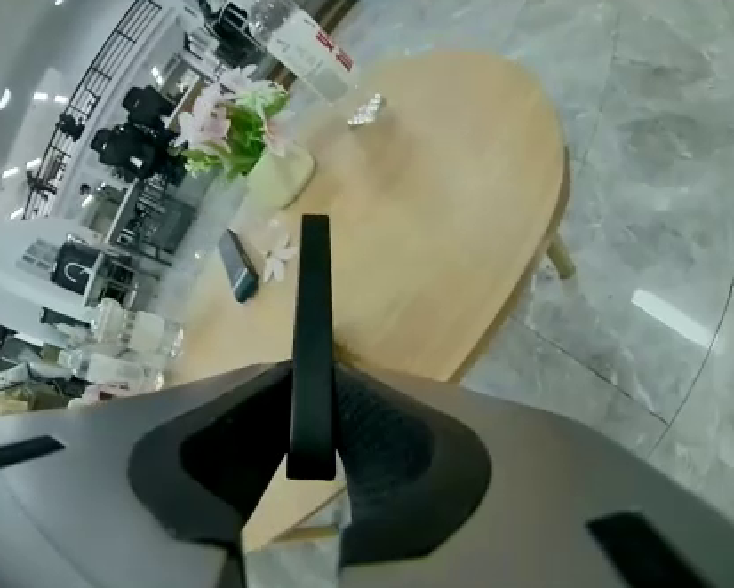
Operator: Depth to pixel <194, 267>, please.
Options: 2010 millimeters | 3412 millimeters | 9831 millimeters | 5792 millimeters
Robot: 2010 millimeters
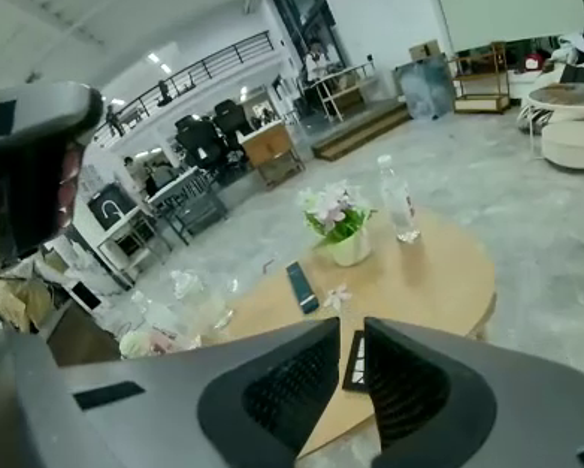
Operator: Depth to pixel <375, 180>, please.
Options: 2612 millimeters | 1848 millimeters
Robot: 1848 millimeters
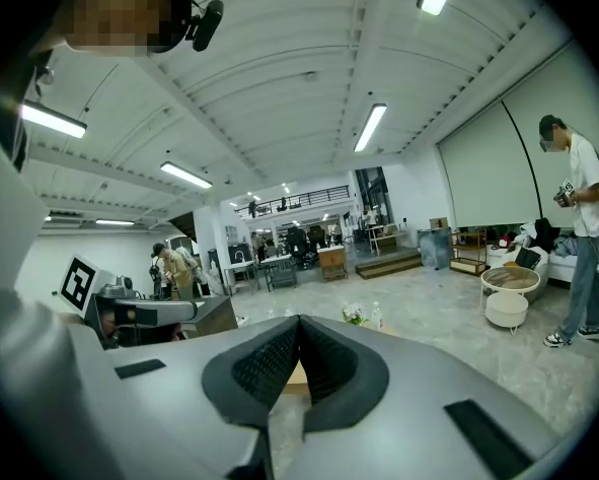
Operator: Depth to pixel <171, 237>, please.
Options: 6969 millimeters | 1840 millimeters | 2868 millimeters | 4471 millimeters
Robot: 4471 millimeters
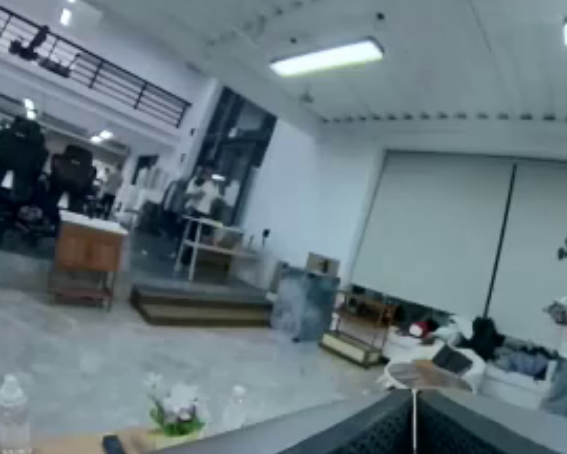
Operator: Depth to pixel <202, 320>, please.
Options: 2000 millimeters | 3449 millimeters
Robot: 3449 millimeters
